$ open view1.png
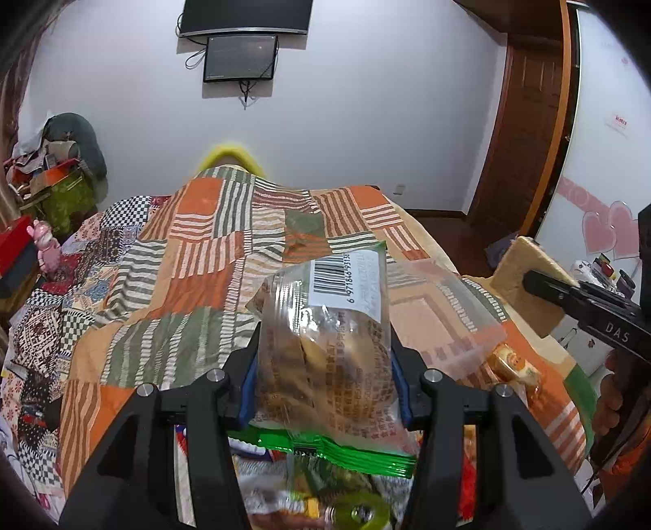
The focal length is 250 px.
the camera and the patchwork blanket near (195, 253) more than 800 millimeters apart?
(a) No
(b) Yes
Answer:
a
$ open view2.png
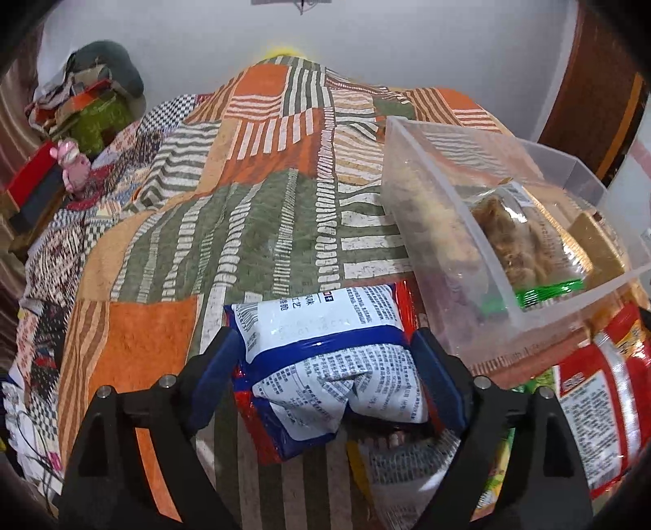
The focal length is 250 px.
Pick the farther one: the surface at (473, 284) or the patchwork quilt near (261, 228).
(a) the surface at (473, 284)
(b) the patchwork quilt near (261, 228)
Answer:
b
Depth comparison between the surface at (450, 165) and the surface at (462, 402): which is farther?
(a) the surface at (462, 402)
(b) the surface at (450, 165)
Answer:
b
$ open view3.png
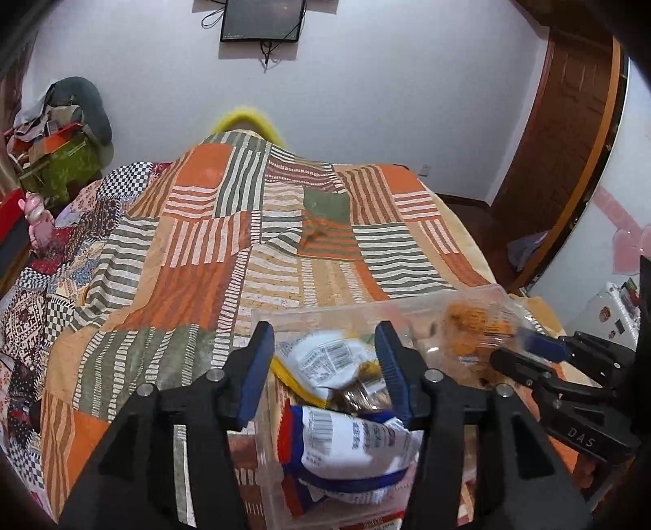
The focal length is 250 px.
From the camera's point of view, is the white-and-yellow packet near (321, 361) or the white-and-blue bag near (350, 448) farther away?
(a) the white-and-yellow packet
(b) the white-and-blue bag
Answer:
a
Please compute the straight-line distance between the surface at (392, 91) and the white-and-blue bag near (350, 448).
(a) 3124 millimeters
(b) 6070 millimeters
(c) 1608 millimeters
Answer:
c
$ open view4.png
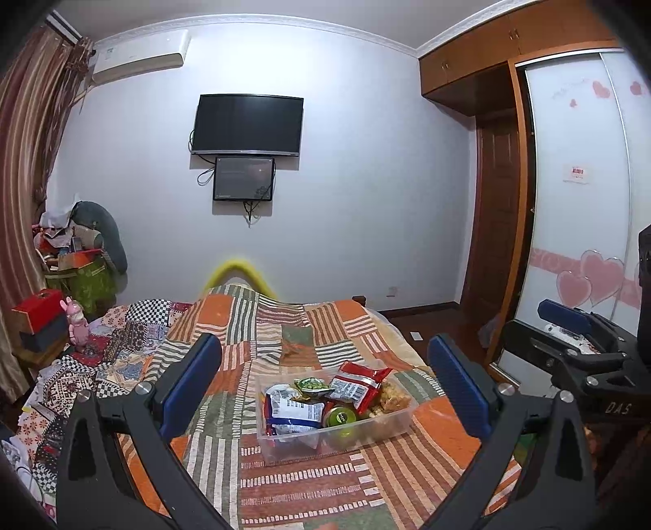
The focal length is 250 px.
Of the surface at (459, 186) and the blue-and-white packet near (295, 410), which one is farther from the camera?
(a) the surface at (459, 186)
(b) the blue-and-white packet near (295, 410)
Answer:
a
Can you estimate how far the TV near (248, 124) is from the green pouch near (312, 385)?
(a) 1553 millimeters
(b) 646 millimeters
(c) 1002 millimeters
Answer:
a
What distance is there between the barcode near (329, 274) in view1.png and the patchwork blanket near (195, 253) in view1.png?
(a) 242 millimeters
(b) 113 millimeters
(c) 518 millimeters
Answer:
c
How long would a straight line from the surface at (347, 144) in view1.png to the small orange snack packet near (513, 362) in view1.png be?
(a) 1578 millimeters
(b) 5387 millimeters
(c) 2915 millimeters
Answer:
a
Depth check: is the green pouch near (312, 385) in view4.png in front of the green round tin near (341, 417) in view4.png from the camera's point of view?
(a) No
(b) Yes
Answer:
a
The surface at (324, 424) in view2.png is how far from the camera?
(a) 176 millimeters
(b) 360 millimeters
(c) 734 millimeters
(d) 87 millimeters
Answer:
d
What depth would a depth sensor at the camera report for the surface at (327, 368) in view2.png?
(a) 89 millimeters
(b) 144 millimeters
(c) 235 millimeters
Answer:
a
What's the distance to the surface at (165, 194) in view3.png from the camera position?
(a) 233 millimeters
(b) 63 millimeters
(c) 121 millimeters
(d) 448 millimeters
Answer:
d
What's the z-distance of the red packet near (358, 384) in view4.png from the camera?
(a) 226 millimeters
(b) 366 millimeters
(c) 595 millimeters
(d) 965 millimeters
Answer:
b
